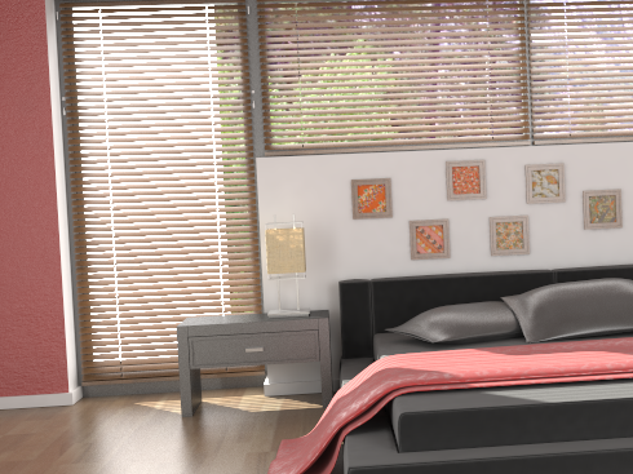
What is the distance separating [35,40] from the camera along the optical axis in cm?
590

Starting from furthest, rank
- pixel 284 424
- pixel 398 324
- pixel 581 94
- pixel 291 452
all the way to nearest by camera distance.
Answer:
pixel 581 94 → pixel 398 324 → pixel 284 424 → pixel 291 452

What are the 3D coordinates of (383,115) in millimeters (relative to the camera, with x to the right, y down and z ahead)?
(353, -643, 6073)

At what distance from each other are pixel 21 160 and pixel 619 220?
303cm

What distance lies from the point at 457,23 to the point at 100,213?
2131mm

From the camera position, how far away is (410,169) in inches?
228

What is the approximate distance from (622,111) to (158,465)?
3170 millimetres

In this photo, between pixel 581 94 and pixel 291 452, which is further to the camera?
pixel 581 94

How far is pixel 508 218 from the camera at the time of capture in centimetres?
579

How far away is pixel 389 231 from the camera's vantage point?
5808mm

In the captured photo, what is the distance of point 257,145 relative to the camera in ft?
20.0

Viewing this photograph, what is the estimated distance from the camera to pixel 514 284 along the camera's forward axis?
5.62 m

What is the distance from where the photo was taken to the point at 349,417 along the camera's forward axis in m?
3.87

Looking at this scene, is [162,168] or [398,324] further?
[162,168]

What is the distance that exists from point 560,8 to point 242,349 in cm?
251

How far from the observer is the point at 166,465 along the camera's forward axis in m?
4.42

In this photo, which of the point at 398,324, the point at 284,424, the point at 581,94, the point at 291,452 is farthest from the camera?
the point at 581,94

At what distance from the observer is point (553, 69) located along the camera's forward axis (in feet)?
19.9

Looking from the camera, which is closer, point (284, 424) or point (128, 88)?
point (284, 424)

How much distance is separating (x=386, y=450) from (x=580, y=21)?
132 inches

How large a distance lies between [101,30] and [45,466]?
2517 mm

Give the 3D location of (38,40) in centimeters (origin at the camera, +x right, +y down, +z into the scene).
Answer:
(-137, -98, 590)

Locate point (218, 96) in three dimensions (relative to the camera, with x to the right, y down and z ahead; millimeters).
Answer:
(-502, -733, 6072)
